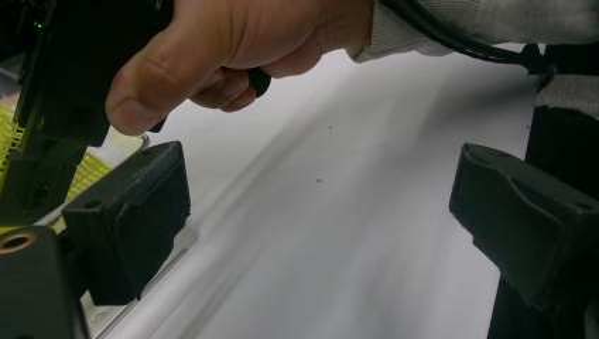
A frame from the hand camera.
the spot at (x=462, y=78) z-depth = 29.4 cm
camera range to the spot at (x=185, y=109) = 31.1 cm
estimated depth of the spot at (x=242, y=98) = 17.8 cm
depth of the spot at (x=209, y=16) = 11.9 cm
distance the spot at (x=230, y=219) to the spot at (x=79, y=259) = 14.2 cm
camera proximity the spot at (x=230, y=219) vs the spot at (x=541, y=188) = The spot at (x=541, y=188)
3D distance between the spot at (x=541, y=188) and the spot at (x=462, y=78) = 26.6 cm
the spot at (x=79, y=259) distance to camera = 6.3 cm
